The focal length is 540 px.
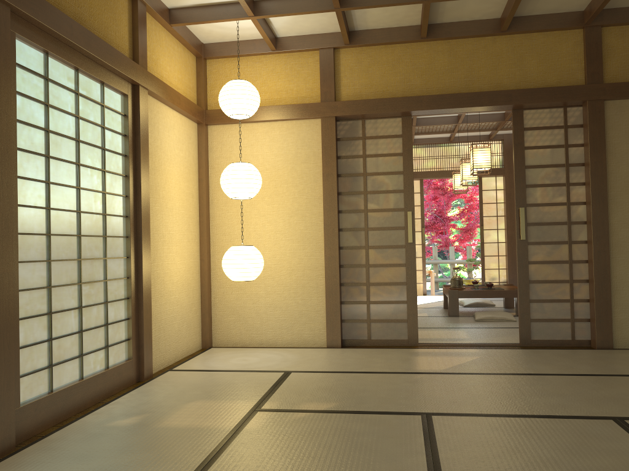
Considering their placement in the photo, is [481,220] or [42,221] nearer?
[42,221]

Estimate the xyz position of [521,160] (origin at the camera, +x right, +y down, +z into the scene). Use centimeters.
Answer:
(195, -71, 513)

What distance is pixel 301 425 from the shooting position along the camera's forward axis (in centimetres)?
293

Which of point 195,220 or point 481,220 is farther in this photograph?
point 481,220

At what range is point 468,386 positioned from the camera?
144 inches

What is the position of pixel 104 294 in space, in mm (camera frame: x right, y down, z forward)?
(-1418, 397, 3683)

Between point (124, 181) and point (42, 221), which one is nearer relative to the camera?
point (42, 221)

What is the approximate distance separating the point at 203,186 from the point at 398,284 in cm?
215

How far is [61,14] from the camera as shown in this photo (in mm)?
3145

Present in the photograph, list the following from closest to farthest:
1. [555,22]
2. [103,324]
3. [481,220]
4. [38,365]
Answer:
[38,365]
[103,324]
[555,22]
[481,220]

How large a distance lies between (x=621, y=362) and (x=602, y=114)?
2172 mm

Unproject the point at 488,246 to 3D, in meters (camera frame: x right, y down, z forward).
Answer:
(3.30, 0.20, 10.31)

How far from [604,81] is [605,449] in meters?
3.62

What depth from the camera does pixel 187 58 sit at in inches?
205

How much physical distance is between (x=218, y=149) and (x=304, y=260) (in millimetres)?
1410

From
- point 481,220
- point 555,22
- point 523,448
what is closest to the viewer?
point 523,448

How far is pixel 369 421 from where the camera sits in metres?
2.97

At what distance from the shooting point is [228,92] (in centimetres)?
459

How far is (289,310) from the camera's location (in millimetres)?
5336

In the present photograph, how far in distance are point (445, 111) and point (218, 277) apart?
273cm

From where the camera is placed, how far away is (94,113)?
363 cm

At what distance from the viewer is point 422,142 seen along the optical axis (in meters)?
10.3

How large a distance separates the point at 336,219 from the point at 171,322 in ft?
5.86
